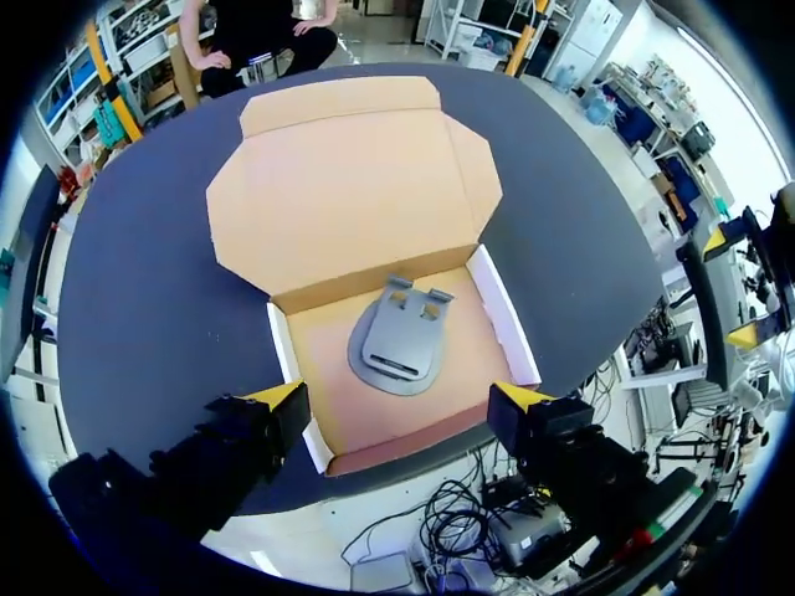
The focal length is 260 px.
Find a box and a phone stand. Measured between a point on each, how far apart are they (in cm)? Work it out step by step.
Box: pixel (502, 327), depth ≈ 23.0 cm
Phone stand: pixel (400, 347), depth ≈ 21.1 cm
Gap in the image plane ≈ 9.6 cm
Depth gap = 23.0 - 21.1 = 1.9 cm
Distance = √(gap in the image plane² + depth gap²) = √(9.6² + 1.9²) = 9.8 cm
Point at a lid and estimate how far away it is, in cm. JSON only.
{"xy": [347, 186], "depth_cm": 19.7}
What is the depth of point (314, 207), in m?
0.191
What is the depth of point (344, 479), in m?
0.186
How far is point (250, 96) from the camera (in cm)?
34.2
